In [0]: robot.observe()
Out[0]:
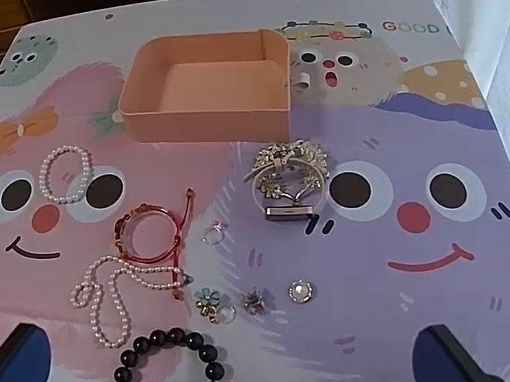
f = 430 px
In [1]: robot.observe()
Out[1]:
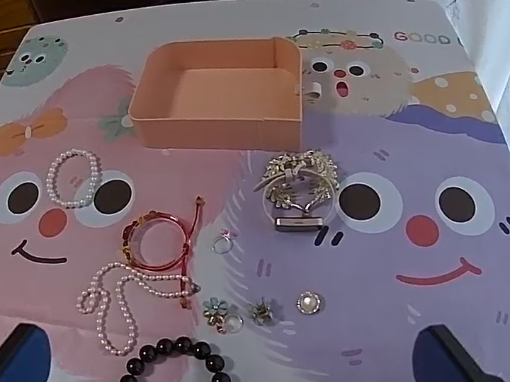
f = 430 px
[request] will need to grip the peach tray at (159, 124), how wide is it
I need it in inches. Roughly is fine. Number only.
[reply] 7
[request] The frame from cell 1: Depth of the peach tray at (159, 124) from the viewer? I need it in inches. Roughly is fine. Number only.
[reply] 17
